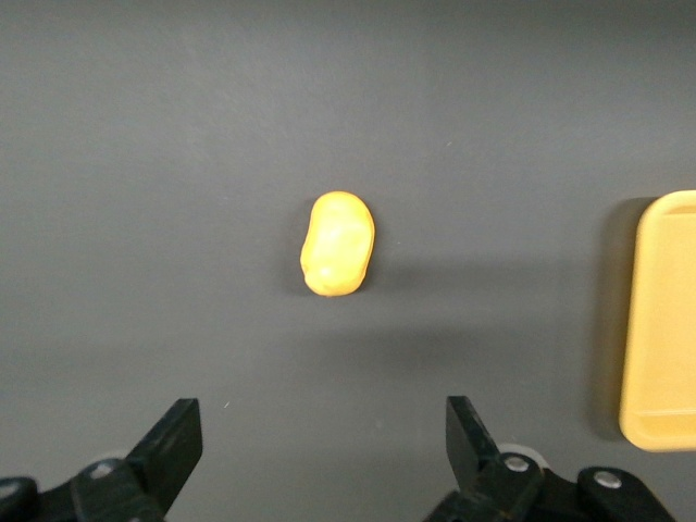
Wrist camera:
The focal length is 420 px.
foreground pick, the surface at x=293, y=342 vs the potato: The potato.
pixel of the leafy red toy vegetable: Leafy red toy vegetable not found.
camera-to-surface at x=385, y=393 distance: 432 mm.
